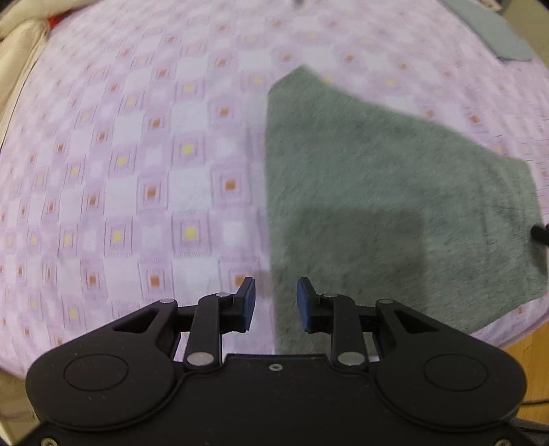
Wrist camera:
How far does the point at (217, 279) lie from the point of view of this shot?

~17.9 centimetres

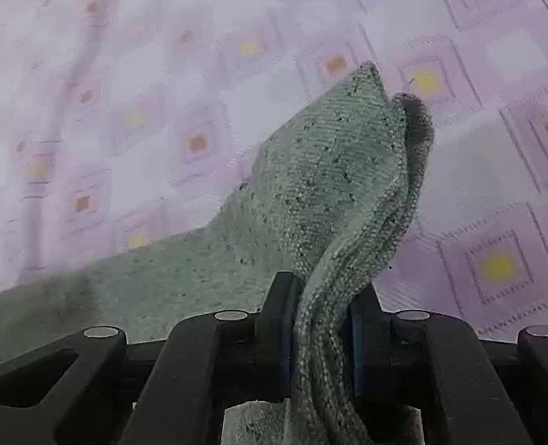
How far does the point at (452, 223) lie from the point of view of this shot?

~20.8 centimetres

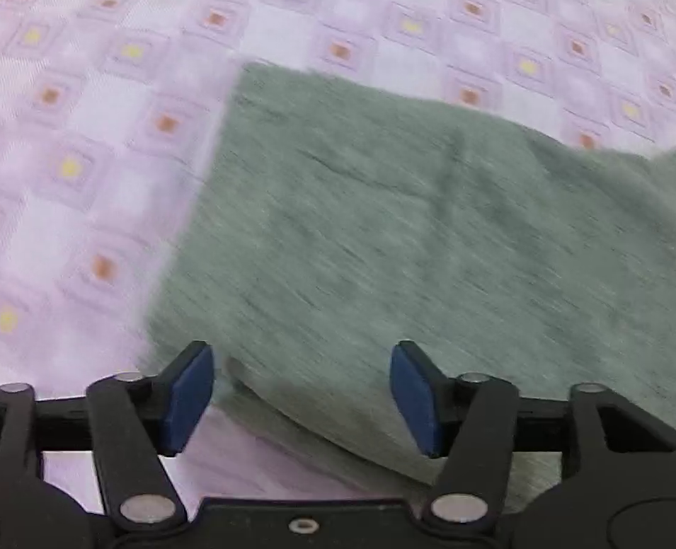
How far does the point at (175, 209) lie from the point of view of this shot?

~23.3 centimetres

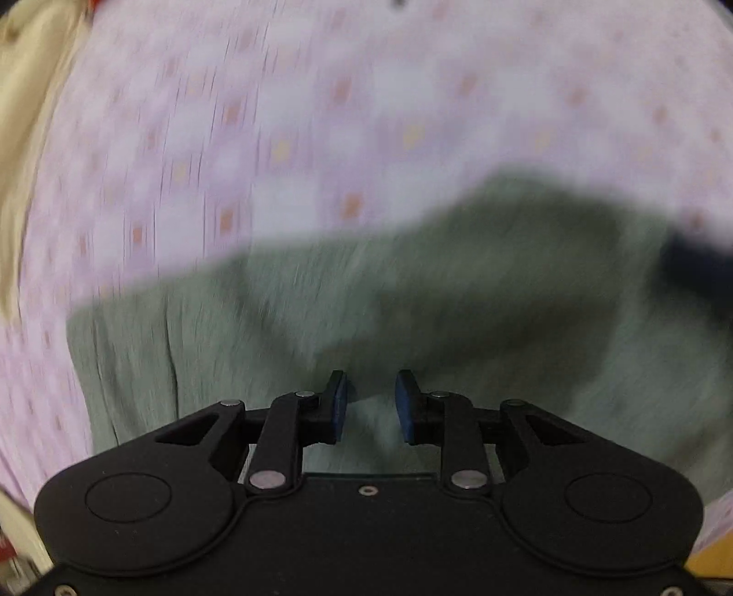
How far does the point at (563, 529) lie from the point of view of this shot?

~4.4 centimetres

